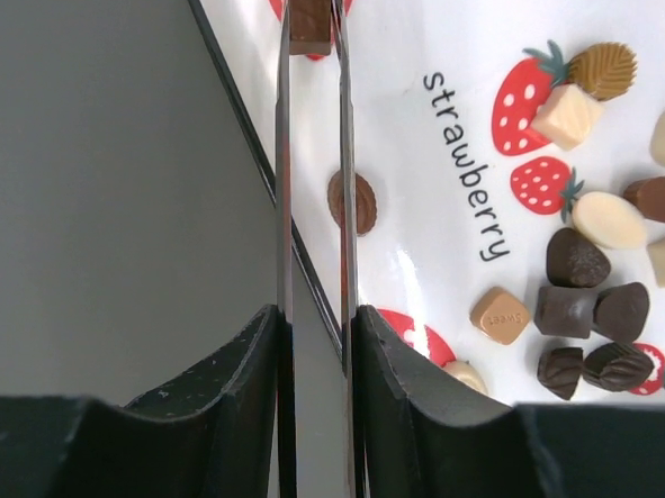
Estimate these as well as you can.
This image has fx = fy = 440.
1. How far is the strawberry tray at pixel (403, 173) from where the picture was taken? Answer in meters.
I'd estimate 0.239 m.
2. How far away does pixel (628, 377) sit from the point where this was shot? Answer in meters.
The depth is 0.241 m.
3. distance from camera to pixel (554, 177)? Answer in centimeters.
Pixel (554, 177) sits about 24.4 cm away.
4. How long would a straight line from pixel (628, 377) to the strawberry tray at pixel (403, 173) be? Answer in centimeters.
16.8 cm
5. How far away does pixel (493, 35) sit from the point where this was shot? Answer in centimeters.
Roughly 23.5 cm from the viewpoint.
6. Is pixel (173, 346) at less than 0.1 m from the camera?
No
